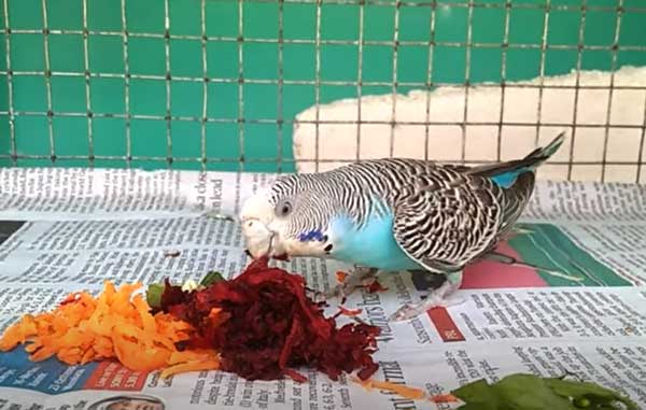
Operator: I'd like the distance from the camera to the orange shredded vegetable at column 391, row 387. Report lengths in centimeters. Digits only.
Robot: 55.0
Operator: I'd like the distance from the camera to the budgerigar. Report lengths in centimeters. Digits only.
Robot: 64.4
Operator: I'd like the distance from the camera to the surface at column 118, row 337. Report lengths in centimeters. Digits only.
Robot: 56.5
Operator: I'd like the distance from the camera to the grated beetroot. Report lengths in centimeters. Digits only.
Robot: 56.3
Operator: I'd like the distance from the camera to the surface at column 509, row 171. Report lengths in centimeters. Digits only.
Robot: 70.8
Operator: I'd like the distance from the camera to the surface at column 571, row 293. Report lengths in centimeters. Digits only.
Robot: 67.7
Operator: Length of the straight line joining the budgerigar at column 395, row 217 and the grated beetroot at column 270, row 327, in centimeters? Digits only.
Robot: 11.1
